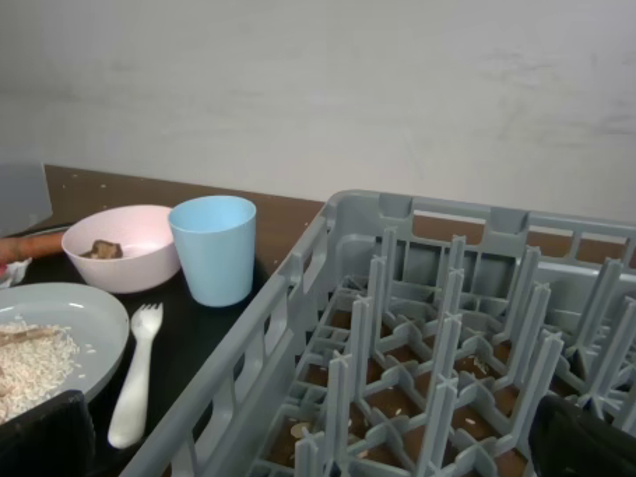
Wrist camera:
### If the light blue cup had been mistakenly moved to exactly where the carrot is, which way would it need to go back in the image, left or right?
right

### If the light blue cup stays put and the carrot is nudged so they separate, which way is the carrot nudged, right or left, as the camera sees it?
left

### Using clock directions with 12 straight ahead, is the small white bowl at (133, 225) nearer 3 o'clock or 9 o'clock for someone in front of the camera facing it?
3 o'clock

